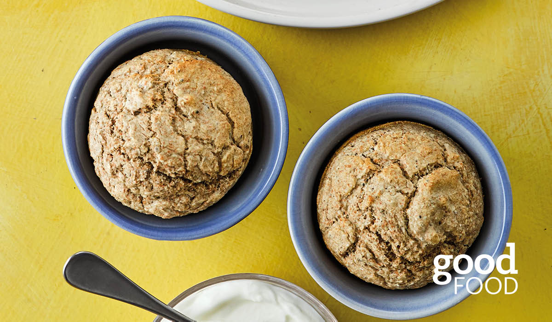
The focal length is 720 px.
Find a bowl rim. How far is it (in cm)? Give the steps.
Position in the image: (160, 25)
Edges: (64, 156), (281, 91)
Size in the image = sqrt((281 - 64)^2 + (156 - 91)^2) = 227 px
Physical size ≈ 9.6 cm
Distance from the camera = focal length * physical size / size in the image = 720 * 9.6 / 227 = 30.4 cm
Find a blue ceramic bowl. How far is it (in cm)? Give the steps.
Position in the image: (232, 64)
Edges: (72, 82), (283, 162)
Size in the image = sqrt((283 - 72)^2 + (162 - 82)^2) = 226 px
Physical size ≈ 9.6 cm
Distance from the camera = focal length * physical size / size in the image = 720 * 9.6 / 226 = 30.6 cm
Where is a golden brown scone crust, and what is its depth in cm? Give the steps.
Position in the image: (169, 132)
Edges: (146, 213), (194, 52)
Size in the image = sqrt((194 - 146)^2 + (213 - 52)^2) = 168 px
Physical size ≈ 6.8 cm
Distance from the camera = focal length * physical size / size in the image = 720 * 6.8 / 168 = 29.1 cm
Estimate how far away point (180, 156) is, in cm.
28.8
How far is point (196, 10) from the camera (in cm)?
34.2
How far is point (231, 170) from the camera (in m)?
0.299
